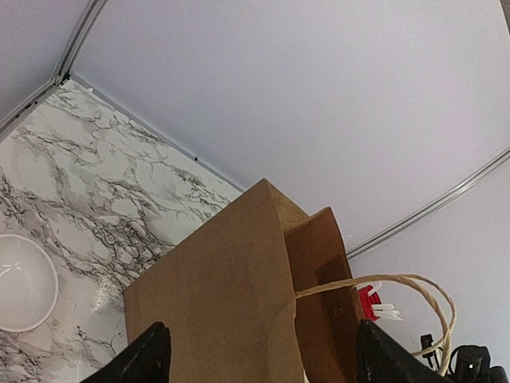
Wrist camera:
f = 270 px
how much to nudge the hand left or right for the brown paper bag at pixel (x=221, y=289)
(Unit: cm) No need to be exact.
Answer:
Best guess: 3 centimeters left.
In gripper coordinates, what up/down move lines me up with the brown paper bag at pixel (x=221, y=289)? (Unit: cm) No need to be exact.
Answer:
Shift 7 centimeters down.
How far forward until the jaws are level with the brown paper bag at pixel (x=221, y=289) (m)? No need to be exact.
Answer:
Estimated 0.10 meters.
